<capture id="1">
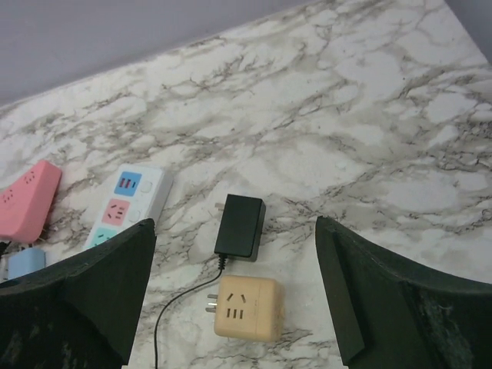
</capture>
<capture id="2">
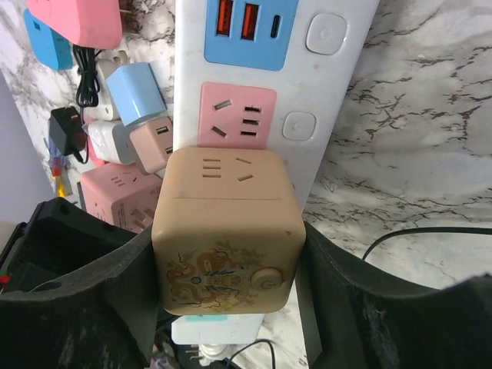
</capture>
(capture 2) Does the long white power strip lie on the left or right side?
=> right
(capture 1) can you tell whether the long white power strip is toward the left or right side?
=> left
